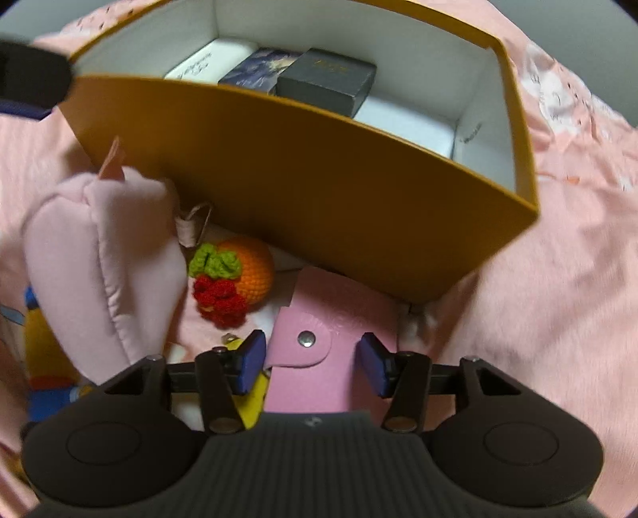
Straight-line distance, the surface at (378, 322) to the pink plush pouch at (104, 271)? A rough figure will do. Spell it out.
Fifteen centimetres.

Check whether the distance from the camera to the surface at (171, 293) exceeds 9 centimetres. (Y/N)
Y.

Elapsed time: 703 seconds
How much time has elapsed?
703 seconds

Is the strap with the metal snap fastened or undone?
The strap is fastened.

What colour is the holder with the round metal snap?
The holder with the snap is pink.

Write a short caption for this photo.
Gripper over small items beside an open box

